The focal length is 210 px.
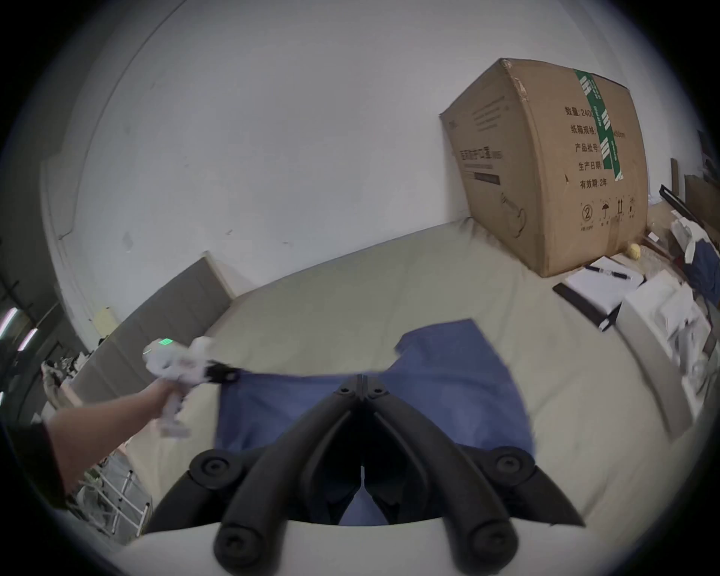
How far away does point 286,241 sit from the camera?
3.576 ft

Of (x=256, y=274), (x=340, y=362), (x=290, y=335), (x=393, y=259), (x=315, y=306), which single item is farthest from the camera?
(x=256, y=274)

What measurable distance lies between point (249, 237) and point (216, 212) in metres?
0.286

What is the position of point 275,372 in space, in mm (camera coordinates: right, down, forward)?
(-212, 211, 484)

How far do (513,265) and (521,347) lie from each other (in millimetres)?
281

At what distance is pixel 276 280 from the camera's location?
1207 mm

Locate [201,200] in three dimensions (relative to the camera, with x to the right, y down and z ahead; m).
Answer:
(-0.972, -0.539, 1.005)

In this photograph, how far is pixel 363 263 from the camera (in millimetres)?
874

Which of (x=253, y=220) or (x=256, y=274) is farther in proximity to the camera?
(x=256, y=274)

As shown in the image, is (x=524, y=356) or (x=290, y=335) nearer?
(x=524, y=356)

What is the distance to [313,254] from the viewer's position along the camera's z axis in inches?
43.65

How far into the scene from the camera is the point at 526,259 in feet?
1.484

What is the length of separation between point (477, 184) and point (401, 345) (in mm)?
659

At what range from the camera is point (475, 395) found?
258 mm

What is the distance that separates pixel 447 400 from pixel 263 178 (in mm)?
1155

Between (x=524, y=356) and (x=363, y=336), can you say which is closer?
(x=524, y=356)

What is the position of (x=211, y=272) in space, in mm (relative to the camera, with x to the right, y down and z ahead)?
(-965, -102, 1175)

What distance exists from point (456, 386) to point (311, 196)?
972 millimetres

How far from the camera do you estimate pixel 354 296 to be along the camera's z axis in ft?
2.163

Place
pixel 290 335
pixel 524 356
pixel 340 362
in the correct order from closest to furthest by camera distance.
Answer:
1. pixel 524 356
2. pixel 340 362
3. pixel 290 335

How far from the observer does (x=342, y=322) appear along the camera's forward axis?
0.565 metres

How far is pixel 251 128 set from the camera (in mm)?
783

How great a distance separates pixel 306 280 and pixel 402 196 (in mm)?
591
